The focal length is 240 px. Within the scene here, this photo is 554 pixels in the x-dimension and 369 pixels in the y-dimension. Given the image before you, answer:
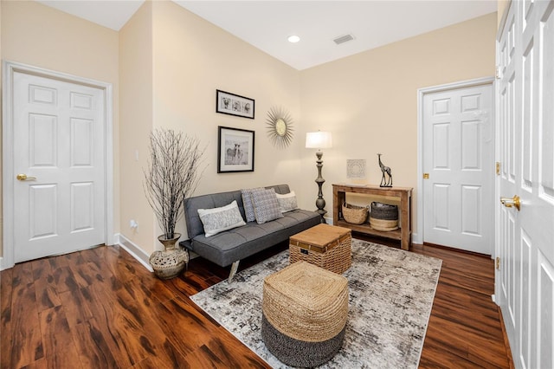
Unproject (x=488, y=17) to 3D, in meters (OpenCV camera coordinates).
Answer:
(2.43, -1.92, 2.81)

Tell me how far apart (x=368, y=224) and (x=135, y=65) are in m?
3.64

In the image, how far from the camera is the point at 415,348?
4.83 feet

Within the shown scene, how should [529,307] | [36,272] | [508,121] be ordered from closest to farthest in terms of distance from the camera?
[529,307]
[508,121]
[36,272]

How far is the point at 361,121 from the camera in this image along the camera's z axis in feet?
12.5

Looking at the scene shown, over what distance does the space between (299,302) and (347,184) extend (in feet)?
8.92

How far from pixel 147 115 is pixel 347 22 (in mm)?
2588

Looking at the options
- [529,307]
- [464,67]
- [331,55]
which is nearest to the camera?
[529,307]

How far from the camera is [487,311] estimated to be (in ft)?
6.01

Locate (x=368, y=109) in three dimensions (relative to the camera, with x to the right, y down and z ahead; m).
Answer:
(1.39, -1.14, 3.73)

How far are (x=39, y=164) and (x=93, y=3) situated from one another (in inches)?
73.1

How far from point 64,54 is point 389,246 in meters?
4.57

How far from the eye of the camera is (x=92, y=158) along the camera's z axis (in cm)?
312

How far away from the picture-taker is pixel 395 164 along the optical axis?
3.51 m

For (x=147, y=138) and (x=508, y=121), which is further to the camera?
(x=147, y=138)

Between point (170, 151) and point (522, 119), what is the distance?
277 centimetres

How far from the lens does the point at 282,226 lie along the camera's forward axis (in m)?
2.84

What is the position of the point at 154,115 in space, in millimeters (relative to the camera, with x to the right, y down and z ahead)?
(-1264, -710, 2525)

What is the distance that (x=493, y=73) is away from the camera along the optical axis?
280 centimetres

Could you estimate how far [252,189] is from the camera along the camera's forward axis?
3.26 meters

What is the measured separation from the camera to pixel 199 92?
2908 mm

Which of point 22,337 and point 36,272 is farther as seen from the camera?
point 36,272
